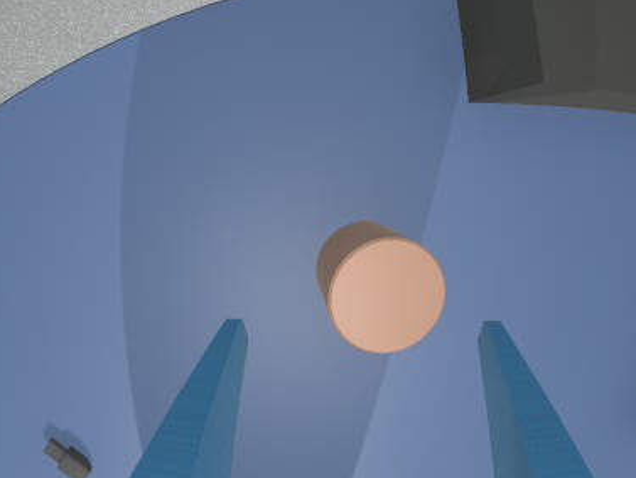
Camera-to-spot at (x=427, y=53) range? Use cm.
Answer:
Around 16.8 cm
Camera-to-spot at (x=125, y=196) range? Use cm.
Answer:
Around 16.6 cm
Camera-to-cylinder seen at (x=380, y=287) range? Use cm.
Answer:
Around 13.8 cm
Camera-to-block seen at (x=592, y=41) range? Use cm.
Answer:
Around 11.4 cm
Camera-to-USB stick seen at (x=68, y=460) range? Use cm.
Answer:
Around 17.4 cm
